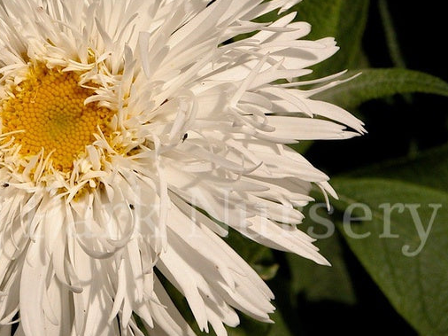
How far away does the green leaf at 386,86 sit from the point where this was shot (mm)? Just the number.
213
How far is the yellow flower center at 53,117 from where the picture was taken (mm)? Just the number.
221
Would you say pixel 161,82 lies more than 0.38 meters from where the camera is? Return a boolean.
False
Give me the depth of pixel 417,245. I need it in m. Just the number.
0.233
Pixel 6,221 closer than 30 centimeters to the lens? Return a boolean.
True
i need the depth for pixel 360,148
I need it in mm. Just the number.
292
